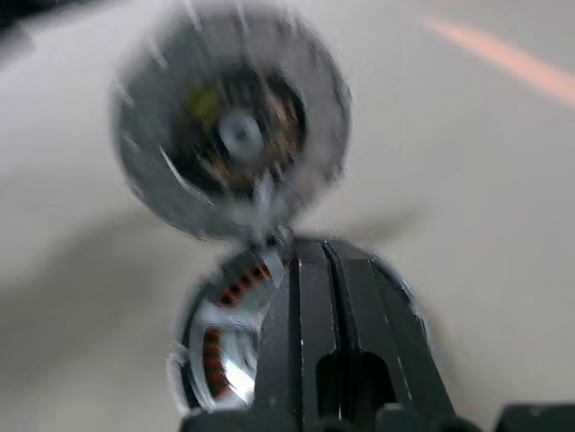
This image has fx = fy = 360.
(1) Would the lid at (236,127) be farther from the viewpoint than the spot at (188,388)?
Options: Yes | No
Solution: No
(2) distance from camera to the spot at (254,34)?
Options: 213mm | 107mm
Solution: 107mm
(3) What's the range from the camera to the spot at (310,165)?
Options: 243mm | 477mm | 124mm | 937mm
Solution: 124mm
(4) The spot at (459,369) or the spot at (165,186): which one is nearer the camera?
Options: the spot at (459,369) | the spot at (165,186)
Solution: the spot at (165,186)
